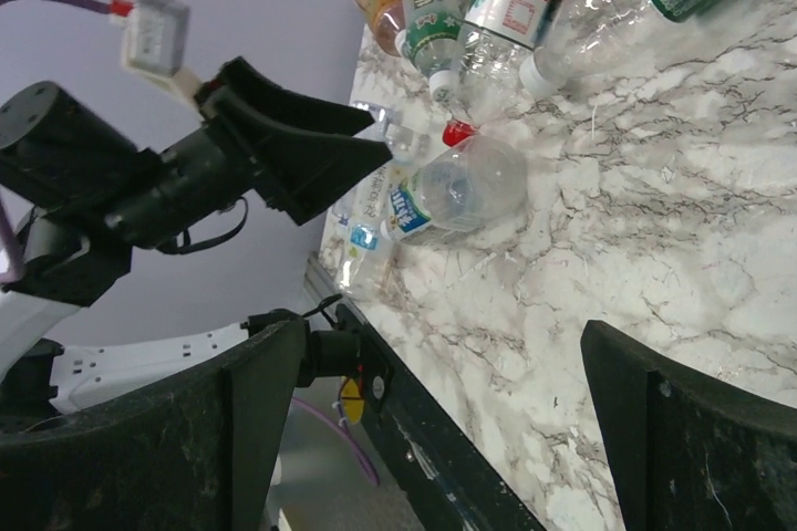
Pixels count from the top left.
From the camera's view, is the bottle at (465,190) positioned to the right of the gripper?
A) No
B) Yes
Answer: B
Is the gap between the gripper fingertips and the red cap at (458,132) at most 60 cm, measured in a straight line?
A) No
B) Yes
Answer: B
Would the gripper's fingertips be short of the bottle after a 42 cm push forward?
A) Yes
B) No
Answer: B
